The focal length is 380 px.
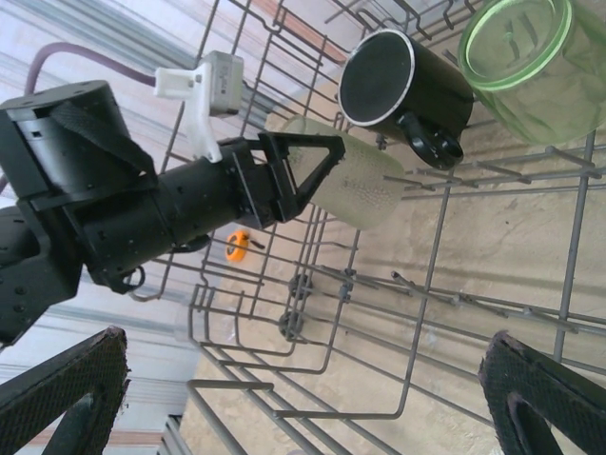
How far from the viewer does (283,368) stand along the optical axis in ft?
1.243

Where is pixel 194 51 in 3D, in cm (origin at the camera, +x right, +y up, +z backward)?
(-22.7, 36.7, -77.6)

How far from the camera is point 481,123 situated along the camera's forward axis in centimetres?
36.2

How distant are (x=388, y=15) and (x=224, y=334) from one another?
23.25 inches

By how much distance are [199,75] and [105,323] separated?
65.3cm

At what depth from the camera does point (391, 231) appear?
1.430 feet

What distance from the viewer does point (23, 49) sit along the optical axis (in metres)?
0.671

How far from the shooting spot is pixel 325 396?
1.445 ft

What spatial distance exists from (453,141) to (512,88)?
0.347ft

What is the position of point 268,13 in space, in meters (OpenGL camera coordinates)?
(-0.057, 0.354, -0.614)

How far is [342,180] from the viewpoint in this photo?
0.341 metres

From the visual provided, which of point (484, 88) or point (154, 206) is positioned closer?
point (484, 88)

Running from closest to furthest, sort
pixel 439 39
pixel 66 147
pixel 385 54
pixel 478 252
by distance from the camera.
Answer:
pixel 66 147, pixel 385 54, pixel 478 252, pixel 439 39

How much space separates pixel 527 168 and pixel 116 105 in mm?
326

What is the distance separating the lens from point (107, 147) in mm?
216

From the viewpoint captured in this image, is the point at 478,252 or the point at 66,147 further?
the point at 478,252

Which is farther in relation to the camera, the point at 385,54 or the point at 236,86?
the point at 385,54

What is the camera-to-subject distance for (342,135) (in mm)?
339

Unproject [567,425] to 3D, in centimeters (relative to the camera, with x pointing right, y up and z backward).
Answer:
(4.7, -3.5, -6.7)

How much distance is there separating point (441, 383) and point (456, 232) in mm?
139

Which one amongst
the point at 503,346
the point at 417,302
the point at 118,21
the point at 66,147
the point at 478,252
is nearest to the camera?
the point at 503,346

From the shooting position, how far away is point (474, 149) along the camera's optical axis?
1.231 ft

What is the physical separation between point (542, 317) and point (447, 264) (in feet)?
0.389
